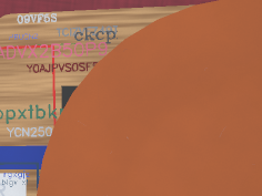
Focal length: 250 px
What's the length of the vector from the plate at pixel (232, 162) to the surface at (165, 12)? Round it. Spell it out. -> Ten centimetres
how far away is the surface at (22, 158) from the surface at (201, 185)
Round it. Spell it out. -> Twelve centimetres
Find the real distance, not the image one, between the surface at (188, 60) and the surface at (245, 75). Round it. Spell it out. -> Four centimetres
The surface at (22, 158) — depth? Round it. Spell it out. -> Sixteen centimetres
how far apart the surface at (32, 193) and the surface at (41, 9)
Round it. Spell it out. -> Twelve centimetres
